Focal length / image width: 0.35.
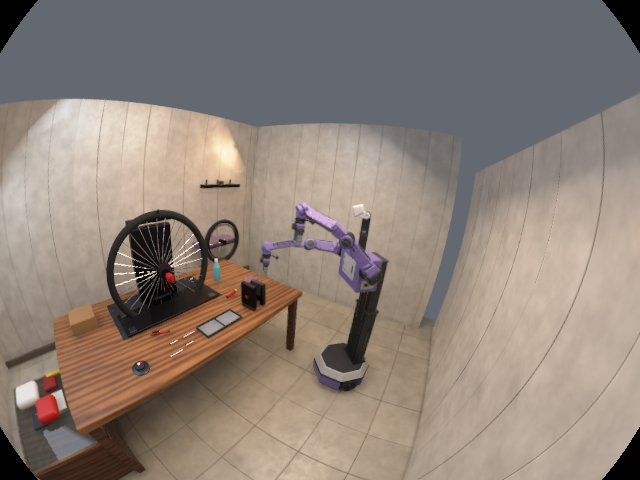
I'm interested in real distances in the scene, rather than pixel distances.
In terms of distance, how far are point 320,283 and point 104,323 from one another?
112.65 inches

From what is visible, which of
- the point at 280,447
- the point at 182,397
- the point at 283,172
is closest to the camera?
the point at 280,447

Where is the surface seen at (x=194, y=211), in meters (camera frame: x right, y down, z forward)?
(-1.757, -0.399, 2.771)

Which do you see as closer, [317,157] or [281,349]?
[281,349]

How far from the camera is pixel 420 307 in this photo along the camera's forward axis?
2723 mm

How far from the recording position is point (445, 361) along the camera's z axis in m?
1.545

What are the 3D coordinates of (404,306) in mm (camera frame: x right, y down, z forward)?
(1162, 914, 2829)

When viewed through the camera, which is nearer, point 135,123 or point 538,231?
point 538,231

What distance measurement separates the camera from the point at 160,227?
1405mm

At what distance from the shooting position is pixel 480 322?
111.2 cm

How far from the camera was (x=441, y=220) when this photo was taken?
7.929 feet

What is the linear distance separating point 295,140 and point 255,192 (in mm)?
1137

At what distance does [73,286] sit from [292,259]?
10.403 ft

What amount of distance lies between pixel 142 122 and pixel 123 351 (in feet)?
7.653

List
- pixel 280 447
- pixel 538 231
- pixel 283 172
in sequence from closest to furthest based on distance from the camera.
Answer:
pixel 538 231
pixel 280 447
pixel 283 172

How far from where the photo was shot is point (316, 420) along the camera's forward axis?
140.9 cm

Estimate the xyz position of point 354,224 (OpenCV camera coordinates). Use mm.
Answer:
(461, -207, 2955)

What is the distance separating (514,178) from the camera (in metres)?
0.973

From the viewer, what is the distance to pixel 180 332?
1.236 metres

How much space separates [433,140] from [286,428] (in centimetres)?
327.4

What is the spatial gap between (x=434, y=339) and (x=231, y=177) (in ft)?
12.187

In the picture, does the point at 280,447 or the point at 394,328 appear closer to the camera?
the point at 280,447

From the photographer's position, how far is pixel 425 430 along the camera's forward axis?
1128 millimetres
